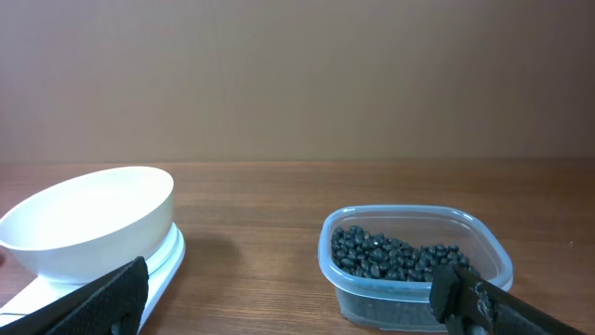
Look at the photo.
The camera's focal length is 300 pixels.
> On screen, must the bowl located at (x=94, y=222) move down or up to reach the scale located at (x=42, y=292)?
down
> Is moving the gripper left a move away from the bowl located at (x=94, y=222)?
no
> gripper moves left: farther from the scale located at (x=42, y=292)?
no
